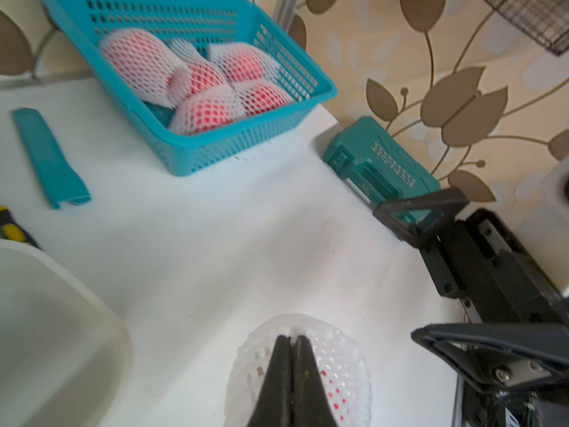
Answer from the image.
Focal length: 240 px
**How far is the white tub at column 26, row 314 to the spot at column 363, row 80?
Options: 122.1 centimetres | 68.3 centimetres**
68.3 centimetres

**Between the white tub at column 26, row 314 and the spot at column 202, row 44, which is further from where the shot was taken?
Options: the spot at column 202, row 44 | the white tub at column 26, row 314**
the spot at column 202, row 44

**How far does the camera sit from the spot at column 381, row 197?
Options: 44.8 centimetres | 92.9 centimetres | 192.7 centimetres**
44.8 centimetres

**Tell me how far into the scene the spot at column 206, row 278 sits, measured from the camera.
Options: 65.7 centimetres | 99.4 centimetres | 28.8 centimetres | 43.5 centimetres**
28.8 centimetres

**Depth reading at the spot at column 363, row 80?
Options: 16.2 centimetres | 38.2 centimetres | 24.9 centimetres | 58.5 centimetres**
58.5 centimetres

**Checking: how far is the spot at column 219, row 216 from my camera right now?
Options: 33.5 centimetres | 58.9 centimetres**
33.5 centimetres

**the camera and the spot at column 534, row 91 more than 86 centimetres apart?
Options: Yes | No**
No

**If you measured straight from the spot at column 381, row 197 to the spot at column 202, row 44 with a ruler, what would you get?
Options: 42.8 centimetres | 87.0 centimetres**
42.8 centimetres

